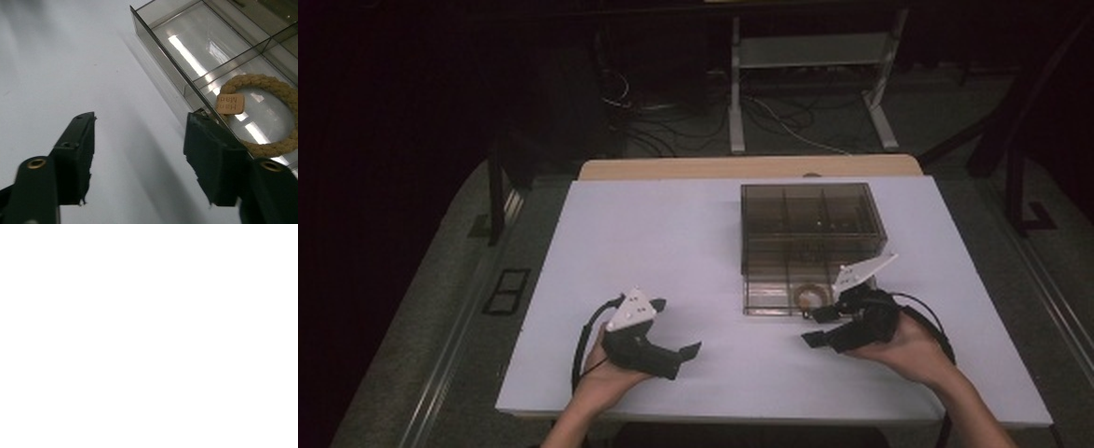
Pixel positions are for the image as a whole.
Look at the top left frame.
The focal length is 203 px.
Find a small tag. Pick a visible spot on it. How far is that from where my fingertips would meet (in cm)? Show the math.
Where the fingertips would meet: at (135, 124), depth ≈ 11.2 cm
Small tag: at (231, 104), depth ≈ 13.1 cm
Ahead = object depth - fingertip depth = 13.1 - 11.2 = 1.9 cm
Right of the fingertips ≈ 6.4 cm
Down from the fingertips ≈ -1.2 cm
Distance = √(ahead² + right² + down²) = √(1.9² + 6.4² + (-1.2)²) = 6.8 cm
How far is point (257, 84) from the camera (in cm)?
13.7
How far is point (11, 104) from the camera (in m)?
0.189
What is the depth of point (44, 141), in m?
0.166
